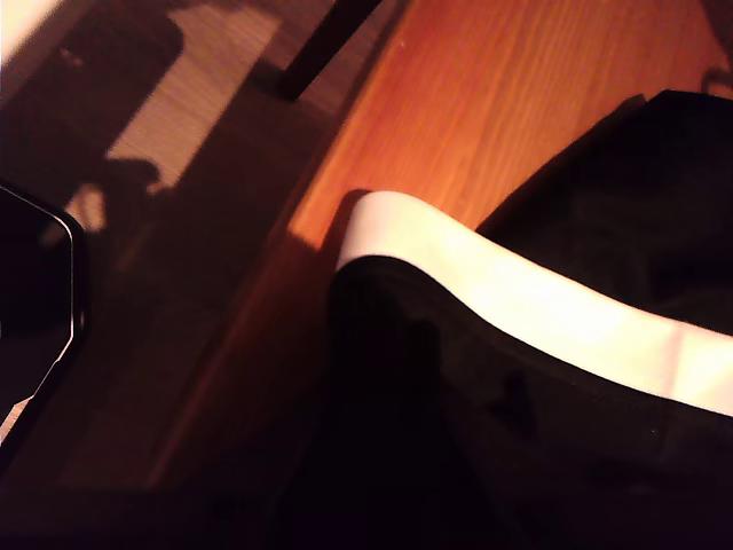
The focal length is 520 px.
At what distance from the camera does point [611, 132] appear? 0.229 m
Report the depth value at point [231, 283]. 0.143 m
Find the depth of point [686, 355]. 0.209 m
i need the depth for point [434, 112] 0.183 m
